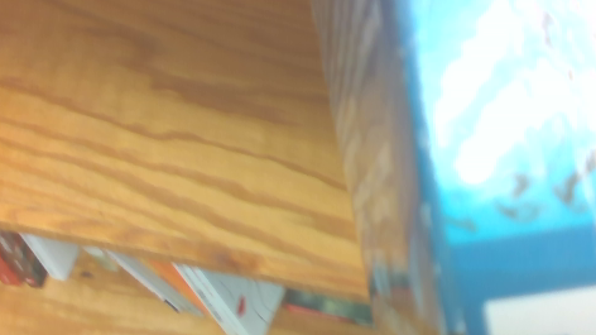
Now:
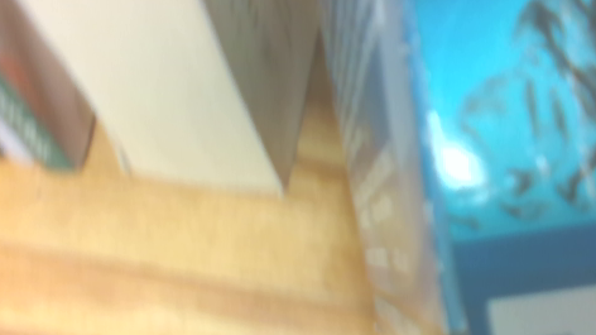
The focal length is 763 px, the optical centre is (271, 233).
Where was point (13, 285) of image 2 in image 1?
out of view
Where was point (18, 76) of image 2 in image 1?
out of view
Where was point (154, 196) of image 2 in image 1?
out of view
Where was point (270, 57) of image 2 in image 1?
out of view
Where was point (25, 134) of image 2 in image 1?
out of view
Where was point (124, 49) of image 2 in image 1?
out of view
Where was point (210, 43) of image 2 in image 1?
out of view
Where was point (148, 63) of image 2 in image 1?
out of view
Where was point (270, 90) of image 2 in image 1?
out of view
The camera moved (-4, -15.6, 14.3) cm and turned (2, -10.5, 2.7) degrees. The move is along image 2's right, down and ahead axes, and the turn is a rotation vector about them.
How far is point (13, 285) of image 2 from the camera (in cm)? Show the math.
Same point in image 1: out of view, so can't triangulate
Depth by eye ≈ 18.1 cm
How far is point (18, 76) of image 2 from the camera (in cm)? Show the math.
Same point in image 1: out of view, so can't triangulate
Depth by eye ≈ 16.9 cm
